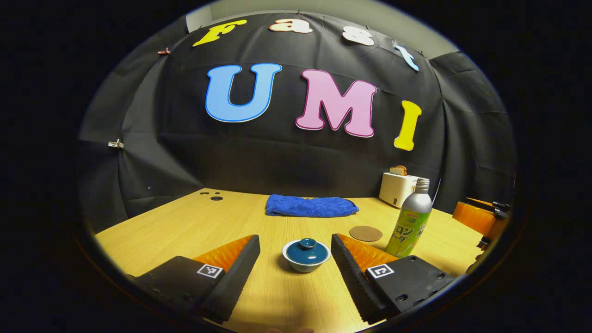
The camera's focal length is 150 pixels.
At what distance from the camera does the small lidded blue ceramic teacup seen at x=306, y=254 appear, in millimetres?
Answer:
The small lidded blue ceramic teacup seen at x=306, y=254 sits about 189 mm away.
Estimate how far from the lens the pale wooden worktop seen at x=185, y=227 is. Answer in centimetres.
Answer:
27.0 cm from the camera.
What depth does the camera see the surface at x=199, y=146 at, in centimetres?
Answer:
The depth is 56.5 cm.
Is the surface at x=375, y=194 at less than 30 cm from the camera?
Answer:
no
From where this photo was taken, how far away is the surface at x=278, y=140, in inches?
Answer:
That's 23.8 in.
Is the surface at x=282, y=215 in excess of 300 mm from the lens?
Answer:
yes
